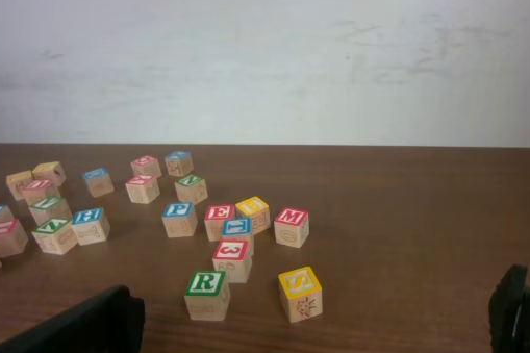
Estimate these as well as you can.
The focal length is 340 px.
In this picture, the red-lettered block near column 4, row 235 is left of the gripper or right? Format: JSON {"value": "left"}
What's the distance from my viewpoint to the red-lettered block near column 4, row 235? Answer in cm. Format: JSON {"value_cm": 38.0}
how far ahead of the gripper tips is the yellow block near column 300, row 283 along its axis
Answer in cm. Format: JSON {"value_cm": 15.8}
